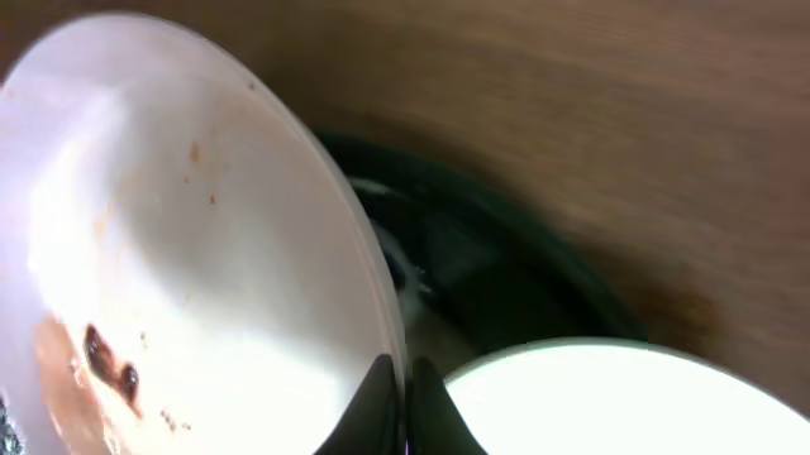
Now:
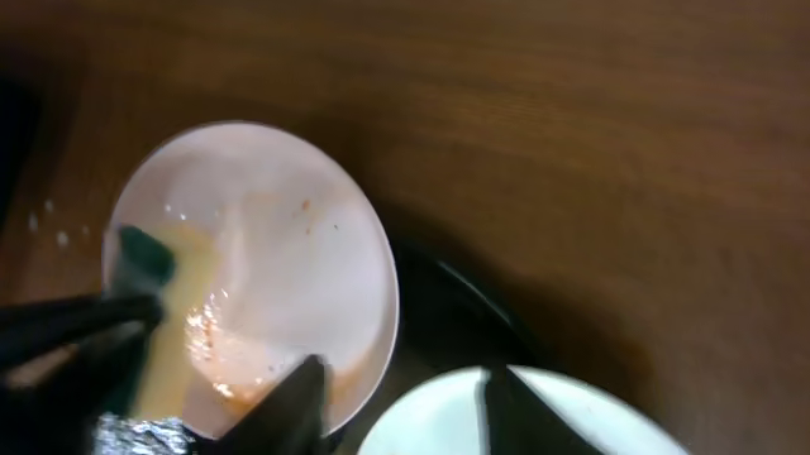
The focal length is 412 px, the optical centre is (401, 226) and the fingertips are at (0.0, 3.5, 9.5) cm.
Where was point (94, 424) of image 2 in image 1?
out of view
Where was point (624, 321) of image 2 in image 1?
[694, 271]
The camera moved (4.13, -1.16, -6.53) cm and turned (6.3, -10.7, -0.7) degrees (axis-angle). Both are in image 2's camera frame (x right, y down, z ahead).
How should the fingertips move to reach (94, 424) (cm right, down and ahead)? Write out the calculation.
Same point in image 1: out of view, so can't triangulate
Depth by eye ≈ 17.1 cm
Right of the camera ≈ -12.9 cm
Down from the camera ≈ 8.3 cm
From the fingertips = (right, down, depth) - fingertips = (-12.9, 8.3, 17.1) - (0.0, 3.5, 9.5) = (-12.9, 4.8, 7.6) cm
Between the fingers? no
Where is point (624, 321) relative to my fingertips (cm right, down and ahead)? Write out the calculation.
Same point in image 1: (694, 271)
Lens distortion: small
Corrected for the turn = (694, 271) rotated by (-6.3, 10.7, 0.7) degrees = (837, 335)
Disparity in x = 837 - 624 = 213 px
Pixels from centre = 837 - 401 = 436 px
Depth = (focal length · move right - pixels from centre · move ahead) / disparity = (412 · 4.13 - 436 · (-6.53)) / 213 = (1701.56 - (-2847.08)) / 213 = 4548.64 / 213 = 21.4 cm
Right of the camera = (x - centre x) · depth / focal length = (624 - 401) · 21.4 / 412 = 11.6 cm
Down from the camera = (y - centre y) · depth / focal length = (321 - 226) · 21.4 / 412 = 4.9 cm
From the fingertips = (right, down, depth) - fingertips = (11.6, 4.9, 21.4) - (0.0, 3.5, 9.5) = (11.6, 1.4, 11.9) cm
Between the fingers? no
